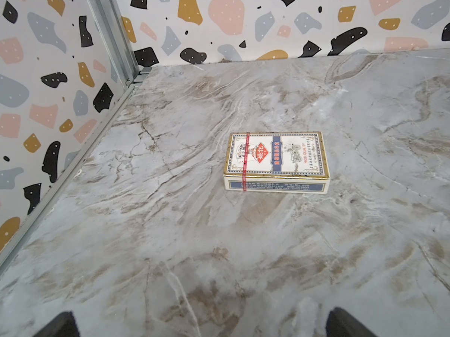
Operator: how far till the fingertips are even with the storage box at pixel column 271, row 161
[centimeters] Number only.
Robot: 14.5
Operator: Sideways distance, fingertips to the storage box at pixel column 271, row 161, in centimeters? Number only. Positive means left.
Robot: -6.2
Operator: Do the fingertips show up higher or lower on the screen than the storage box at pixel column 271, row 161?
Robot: lower
